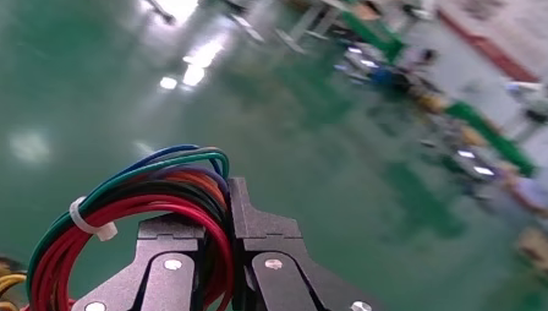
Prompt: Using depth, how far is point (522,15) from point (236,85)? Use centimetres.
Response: approximately 311.8 centimetres

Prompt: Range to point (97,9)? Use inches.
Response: approximately 128.9 inches

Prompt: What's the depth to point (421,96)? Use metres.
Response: approximately 5.899 metres

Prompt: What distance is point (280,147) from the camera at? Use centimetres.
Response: approximately 342.8 centimetres

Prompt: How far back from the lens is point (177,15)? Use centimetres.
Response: approximately 403.2 centimetres

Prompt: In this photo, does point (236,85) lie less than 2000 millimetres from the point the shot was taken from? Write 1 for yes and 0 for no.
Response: 0

